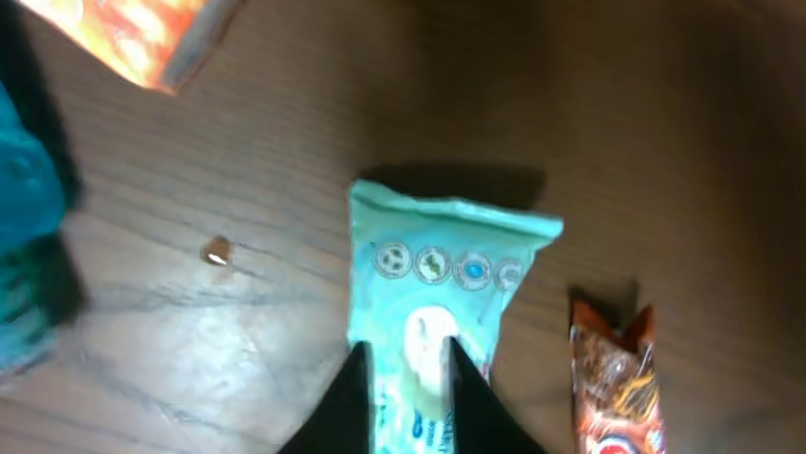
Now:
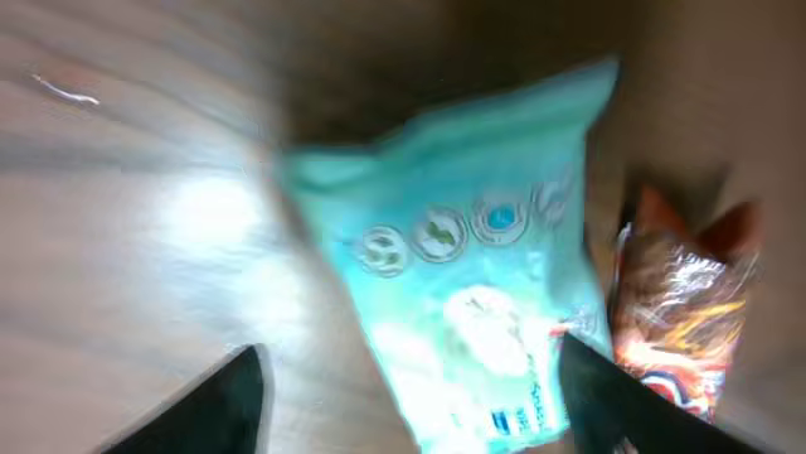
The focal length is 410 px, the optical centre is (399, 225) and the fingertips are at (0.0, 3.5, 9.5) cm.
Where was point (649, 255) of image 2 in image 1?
[587, 346]
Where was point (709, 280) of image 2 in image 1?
[625, 363]
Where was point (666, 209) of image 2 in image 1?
[592, 314]
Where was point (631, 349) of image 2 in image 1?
[589, 417]
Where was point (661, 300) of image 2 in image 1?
[600, 378]
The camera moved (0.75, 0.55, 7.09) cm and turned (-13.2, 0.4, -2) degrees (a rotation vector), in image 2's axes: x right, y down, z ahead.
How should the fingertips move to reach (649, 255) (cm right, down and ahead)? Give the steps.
Same point in image 1: (587, 346)
Lens distortion: small
With the camera's turn undone = (587, 346) rotated by (13.2, -0.4, 2) degrees = (573, 254)
Shift in x = 573 − 649 = -76 px
Pixels from centre = 573 − 399 = 174 px
Depth = (focal length × move right − pixels from centre × move ahead) ÷ shift = (410 × 0.75 − 174 × 7.09) ÷ (-76) = (307.5 − 1233.66) ÷ (-76) = -926.16 ÷ (-76) = 12.2 cm
Right of the camera = (x − centre x) × depth ÷ focal length = (649 − 399) × 12.2 ÷ 410 = 7.4 cm
Down from the camera = (y − centre y) × depth ÷ focal length = (255 − 225) × 12.2 ÷ 410 = 0.9 cm
Offset = (right, down, depth) − fingertips = (7.4, 0.9, 12.2) − (0.0, 3.5, 9.5) = (7.4, -2.6, 2.7) cm
Is that point where the fingertips would close? no
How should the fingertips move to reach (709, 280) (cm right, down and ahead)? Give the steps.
Same point in image 1: (625, 363)
Lens distortion: small
With the camera's turn undone = (625, 363) rotated by (13.2, -0.4, 2) degrees = (607, 271)
Shift in x = 607 − 709 = -102 px
Pixels from centre = 607 − 399 = 208 px
Depth = (focal length × move right − pixels from centre × move ahead) ÷ shift = (410 × 0.75 − 208 × 7.09) ÷ (-102) = (307.5 − 1474.72) ÷ (-102) = -1167.22 ÷ (-102) = 11.4 cm
Right of the camera = (x − centre x) × depth ÷ focal length = (709 − 399) × 11.4 ÷ 410 = 8.6 cm
Down from the camera = (y − centre y) × depth ÷ focal length = (280 − 225) × 11.4 ÷ 410 = 1.5 cm
Offset = (right, down, depth) − fingertips = (8.6, 1.5, 11.4) − (0.0, 3.5, 9.5) = (8.6, -2.0, 1.9) cm
Is that point where the fingertips would close? no
